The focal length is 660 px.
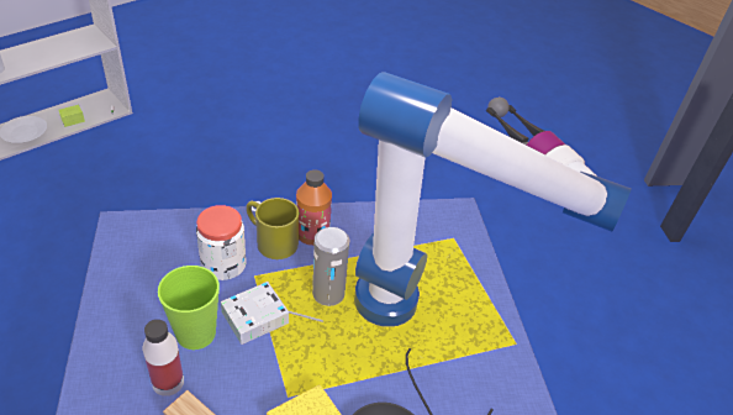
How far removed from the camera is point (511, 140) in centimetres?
91.5

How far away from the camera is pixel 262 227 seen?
1085mm

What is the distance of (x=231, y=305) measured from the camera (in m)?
1.010

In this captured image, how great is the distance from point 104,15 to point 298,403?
1.787 meters

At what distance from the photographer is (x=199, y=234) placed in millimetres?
1030

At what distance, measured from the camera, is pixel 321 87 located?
264.1 cm

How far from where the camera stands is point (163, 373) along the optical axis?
88.1 centimetres

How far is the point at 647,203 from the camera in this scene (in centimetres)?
227.0

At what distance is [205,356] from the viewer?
973mm

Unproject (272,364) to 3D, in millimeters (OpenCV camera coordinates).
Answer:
(-141, 235, 973)

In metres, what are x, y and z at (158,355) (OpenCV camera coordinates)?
(-0.276, 0.196, 0.855)

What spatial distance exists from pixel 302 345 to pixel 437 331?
21.3 cm

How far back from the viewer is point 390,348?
1013 millimetres

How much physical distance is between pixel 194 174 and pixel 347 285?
1.251 meters

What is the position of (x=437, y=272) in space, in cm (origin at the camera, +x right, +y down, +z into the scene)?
(12.0, 11.1, 113.7)

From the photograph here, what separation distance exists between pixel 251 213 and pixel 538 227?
1.239 meters

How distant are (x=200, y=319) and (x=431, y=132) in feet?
1.394
